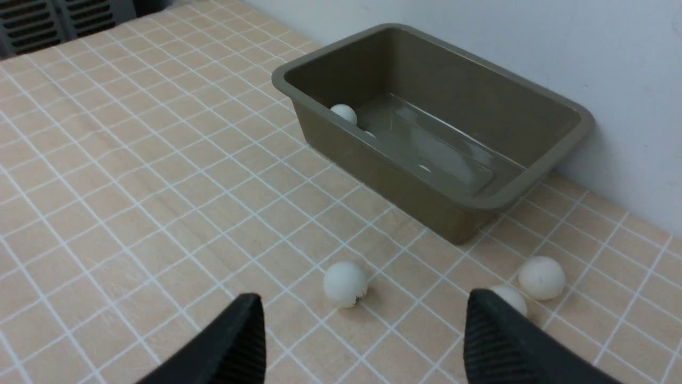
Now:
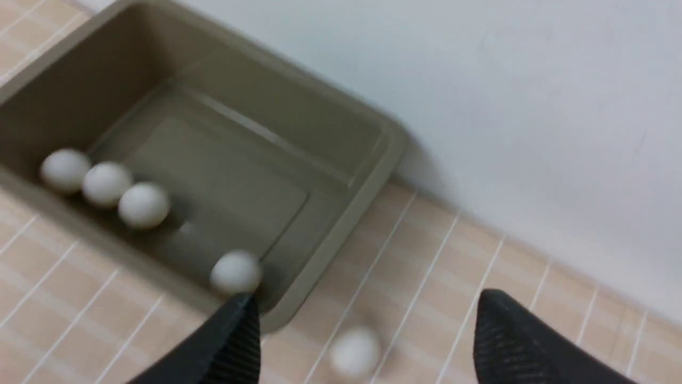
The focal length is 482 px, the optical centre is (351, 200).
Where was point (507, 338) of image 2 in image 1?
on the gripper
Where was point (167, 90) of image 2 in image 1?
[388, 101]
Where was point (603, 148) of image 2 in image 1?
out of view
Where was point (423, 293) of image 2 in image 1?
[599, 259]
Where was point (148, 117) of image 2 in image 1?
[374, 113]
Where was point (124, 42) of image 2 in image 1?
[376, 55]
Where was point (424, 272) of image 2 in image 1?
[599, 245]
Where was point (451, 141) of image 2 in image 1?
[637, 122]
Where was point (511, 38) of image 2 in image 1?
out of view
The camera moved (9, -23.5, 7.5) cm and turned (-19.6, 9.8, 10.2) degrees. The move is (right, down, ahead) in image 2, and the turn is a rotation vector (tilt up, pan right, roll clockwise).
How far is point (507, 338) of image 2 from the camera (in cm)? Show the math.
Match in image 1: it moves with the camera, so can't triangulate
Estimated depth: about 9.6 cm
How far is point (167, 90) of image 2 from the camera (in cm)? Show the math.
Match in image 1: (388, 101)
Lens distortion: small
Corrected for the turn = (388, 101) rotated by (19.6, -9.8, -10.2) degrees = (267, -91)
Parallax in y = -91 - 90 = -181 px
Pixels from centre = -91 - 200 = -291 px
Depth = (focal length * move down - pixels from centre * move ahead) / parallax = (482 * (-23.5) - (-291) * 7.5) / (-181) = (-11327 - (-2182.5)) / (-181) = -9144.5 / (-181) = 50.5 cm
